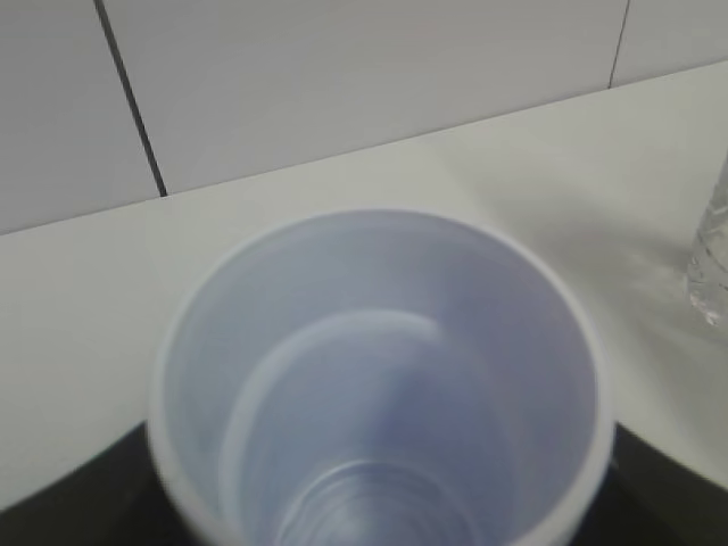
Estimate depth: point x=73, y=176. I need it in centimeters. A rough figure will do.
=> It's roughly 38 centimeters from the lens.
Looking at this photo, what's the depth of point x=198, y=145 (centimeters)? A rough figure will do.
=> The camera is 40 centimeters from point x=198, y=145.
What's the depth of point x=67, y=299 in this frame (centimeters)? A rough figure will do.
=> Approximately 33 centimeters.
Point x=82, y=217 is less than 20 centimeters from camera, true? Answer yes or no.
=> No
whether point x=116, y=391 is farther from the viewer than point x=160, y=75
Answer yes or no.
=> No
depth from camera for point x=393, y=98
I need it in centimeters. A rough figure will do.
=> That's 43 centimeters.
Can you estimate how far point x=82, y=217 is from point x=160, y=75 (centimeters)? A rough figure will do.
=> The distance is about 12 centimeters.
